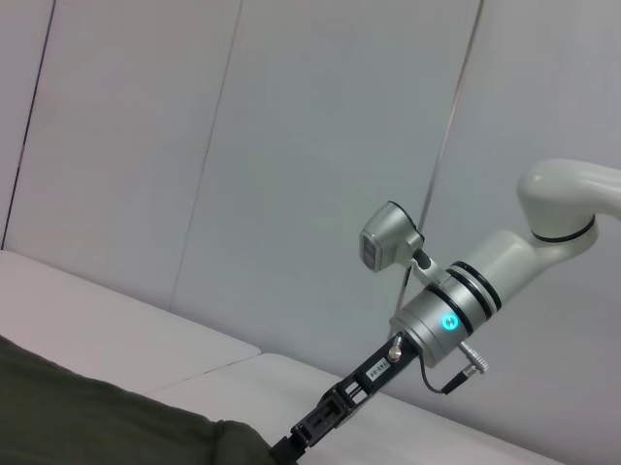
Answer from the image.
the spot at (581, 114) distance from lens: 28.9 inches
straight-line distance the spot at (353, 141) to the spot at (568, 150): 10.9 inches
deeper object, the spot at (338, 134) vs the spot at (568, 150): the spot at (338, 134)
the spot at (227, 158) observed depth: 36.4 inches
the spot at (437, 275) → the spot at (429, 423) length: 11.3 inches
